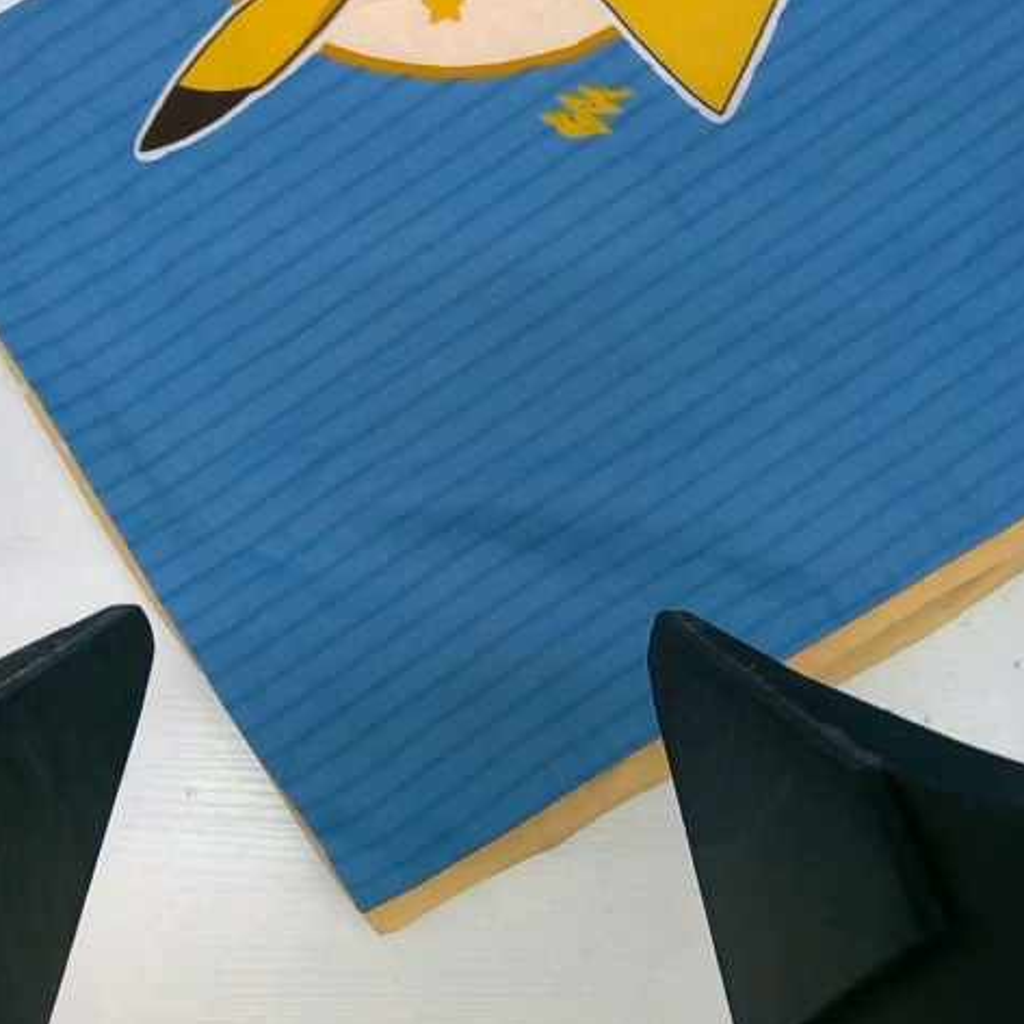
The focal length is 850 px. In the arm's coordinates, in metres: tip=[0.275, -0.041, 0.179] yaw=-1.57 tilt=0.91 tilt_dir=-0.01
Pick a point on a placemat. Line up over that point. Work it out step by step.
Placemat: at (505, 386)
Going straight down, the gripper lands at: (409, 589)
Offset right in the picture ≈ 0.035 m
Offset up in the picture ≈ 0.074 m
Picture right, in the arm's axes = (cos(yaw), sin(yaw)) = (cos(-1.57), sin(-1.57)) = (0.001, -1.000)
Picture up, in the arm's axes = (-sin(yaw), cos(yaw)) = (1.000, 0.001)
Move = offset right · picture right + offset up · picture up = 0.035 · (0.001, -1.000) + 0.074 · (1.000, 0.001) = (0.074, -0.035) m
Target = tip + move = (0.275, -0.041) + (0.074, -0.035) = (0.349, -0.076) m
Distance to move = √(0.074² + (-0.035)²) = 0.082 m
Lined up before moving (within 0.02 m)? 0.082 ≥ 0.02, so no
